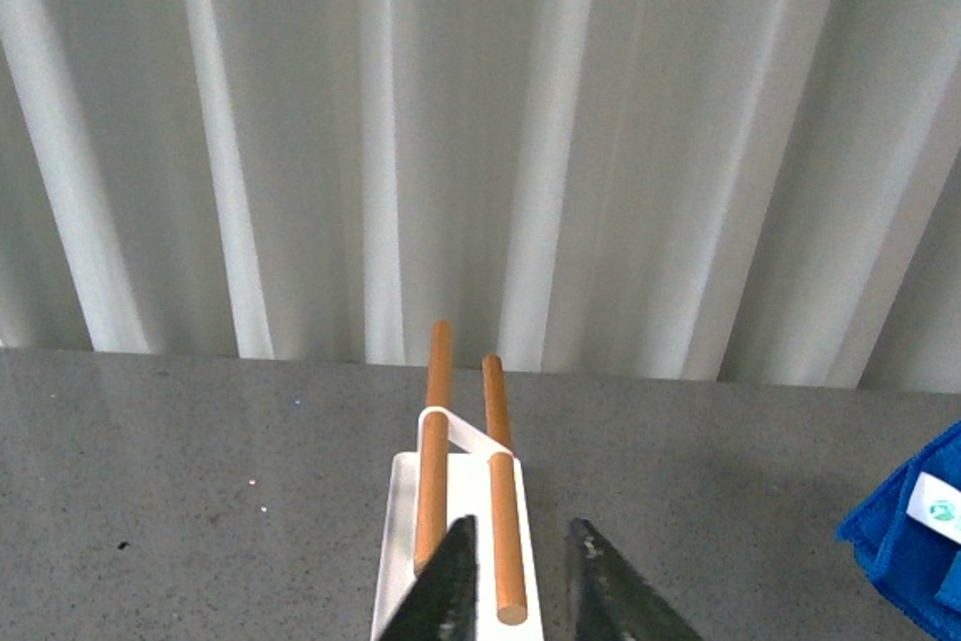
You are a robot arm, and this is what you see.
lateral correction for the blue towel near x=935, y=578: right
fingers-to-blue towel near x=935, y=578 vertical offset, tool frame (m; use signs: + is up): -0.172
